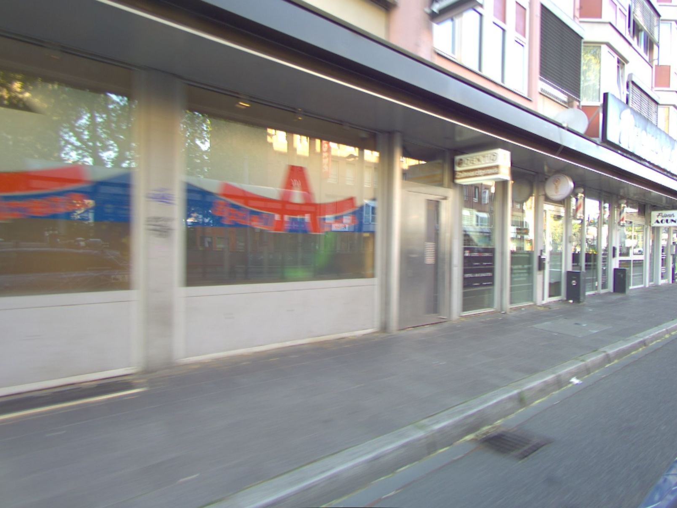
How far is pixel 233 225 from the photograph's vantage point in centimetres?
491

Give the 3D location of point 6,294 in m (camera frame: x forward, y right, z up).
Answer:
(3.63, -2.78, -0.33)

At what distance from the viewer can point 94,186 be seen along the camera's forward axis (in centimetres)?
405

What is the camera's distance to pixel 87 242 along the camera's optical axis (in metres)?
4.00

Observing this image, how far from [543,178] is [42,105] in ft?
30.5

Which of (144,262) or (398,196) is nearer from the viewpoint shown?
(144,262)

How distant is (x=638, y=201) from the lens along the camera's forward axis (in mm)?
14148

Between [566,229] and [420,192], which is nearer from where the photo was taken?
[420,192]

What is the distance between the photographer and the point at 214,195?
4740 mm

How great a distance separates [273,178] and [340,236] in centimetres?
224

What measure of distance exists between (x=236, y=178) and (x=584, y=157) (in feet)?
24.5

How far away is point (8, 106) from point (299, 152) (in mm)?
2895

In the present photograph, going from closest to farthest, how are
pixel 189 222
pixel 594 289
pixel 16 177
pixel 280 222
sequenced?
1. pixel 16 177
2. pixel 189 222
3. pixel 280 222
4. pixel 594 289

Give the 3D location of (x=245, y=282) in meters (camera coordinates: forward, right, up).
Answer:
(5.00, -1.09, -0.33)

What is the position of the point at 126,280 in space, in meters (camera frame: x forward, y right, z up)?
(4.26, -2.10, -0.25)

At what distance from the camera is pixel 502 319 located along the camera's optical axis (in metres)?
7.57

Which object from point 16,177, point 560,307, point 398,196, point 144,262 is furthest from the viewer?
point 560,307

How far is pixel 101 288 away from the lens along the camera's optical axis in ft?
13.3

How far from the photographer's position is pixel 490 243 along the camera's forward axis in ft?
28.1

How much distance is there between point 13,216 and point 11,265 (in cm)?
41

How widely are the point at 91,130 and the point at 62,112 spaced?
0.25 m

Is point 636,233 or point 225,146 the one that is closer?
point 225,146

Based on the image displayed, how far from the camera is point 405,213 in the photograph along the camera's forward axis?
6553 mm
